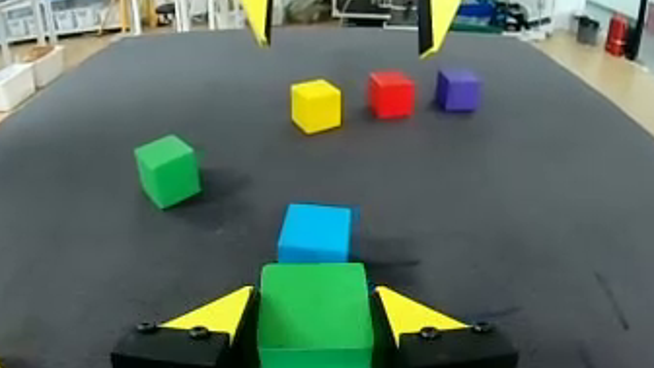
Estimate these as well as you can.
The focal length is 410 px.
Does the green cube at (314,328) fail to be nearer the lens than the red cube at (392,90)?
A. no
B. yes
A. no
Should I advise someone starting from the yellow cube at (314,100) to search to the right in the image for the purple cube at (458,94)?
A. no
B. yes
B. yes
Using top-left origin pixel coordinates, which of the red cube at (392,90) or the green cube at (314,328) has the maximum vertical coordinate?
A. the red cube
B. the green cube
B. the green cube
If this photo were mirrored by mistake, on which side of the green cube at (314,328) would the purple cube at (458,94) appear, left or right?
A. right
B. left
B. left
With depth measured from the camera, does `depth(the purple cube at (458,94)) < depth(the green cube at (314,328))` hold?
A. yes
B. no
B. no
